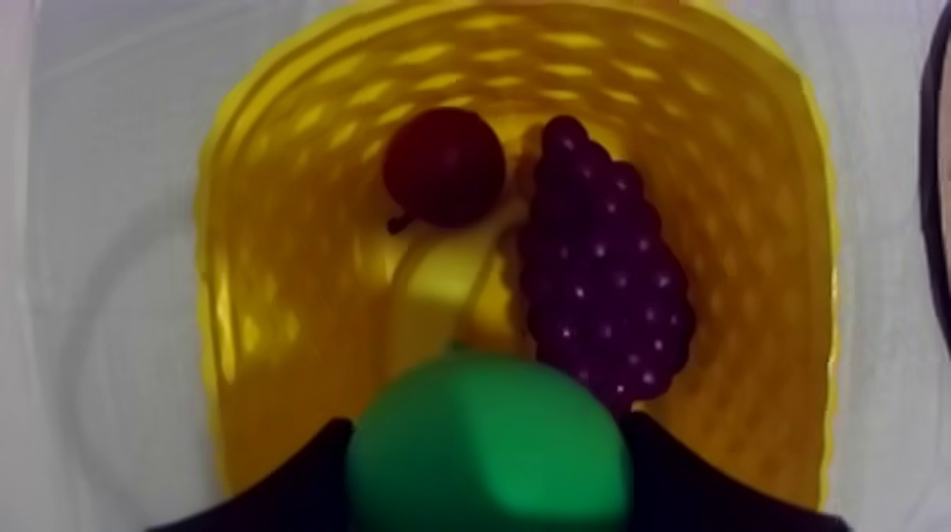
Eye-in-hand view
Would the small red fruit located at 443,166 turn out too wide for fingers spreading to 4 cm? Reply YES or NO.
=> YES.
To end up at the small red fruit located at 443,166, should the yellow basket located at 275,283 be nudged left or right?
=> right
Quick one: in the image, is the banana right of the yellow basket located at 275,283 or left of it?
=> right
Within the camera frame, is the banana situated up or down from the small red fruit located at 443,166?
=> down
